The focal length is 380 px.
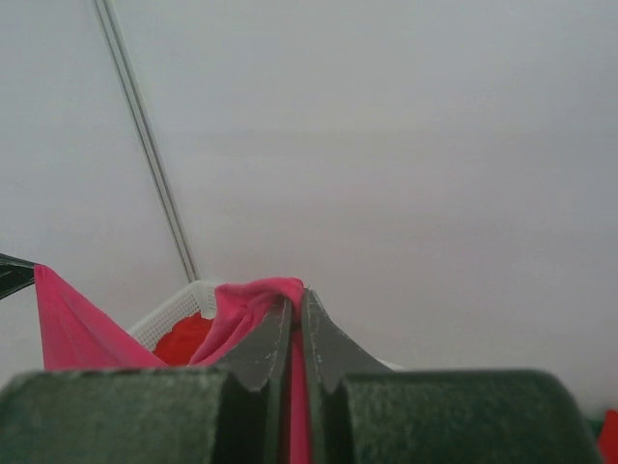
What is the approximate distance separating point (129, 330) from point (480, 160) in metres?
0.914

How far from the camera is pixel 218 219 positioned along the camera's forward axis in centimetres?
102.6

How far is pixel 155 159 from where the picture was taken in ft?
3.287

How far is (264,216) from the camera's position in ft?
3.041

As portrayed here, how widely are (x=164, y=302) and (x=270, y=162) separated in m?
0.551

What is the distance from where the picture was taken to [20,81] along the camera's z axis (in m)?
0.715

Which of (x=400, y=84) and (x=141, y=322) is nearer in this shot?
(x=400, y=84)

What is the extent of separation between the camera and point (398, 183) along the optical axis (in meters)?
0.690

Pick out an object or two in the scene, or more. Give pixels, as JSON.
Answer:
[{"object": "cloth", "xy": [246, 304]}]

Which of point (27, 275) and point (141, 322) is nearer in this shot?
point (27, 275)

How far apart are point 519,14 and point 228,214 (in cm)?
74.1

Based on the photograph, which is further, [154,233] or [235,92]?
[154,233]

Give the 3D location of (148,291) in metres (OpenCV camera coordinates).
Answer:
(-0.454, 0.153, 1.053)

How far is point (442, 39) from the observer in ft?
1.765

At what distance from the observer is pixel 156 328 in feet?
3.409

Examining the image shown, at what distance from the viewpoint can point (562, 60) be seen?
0.481 metres

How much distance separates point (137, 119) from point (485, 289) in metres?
0.883

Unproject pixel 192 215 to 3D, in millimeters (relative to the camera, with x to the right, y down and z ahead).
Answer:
(-337, -63, 1079)
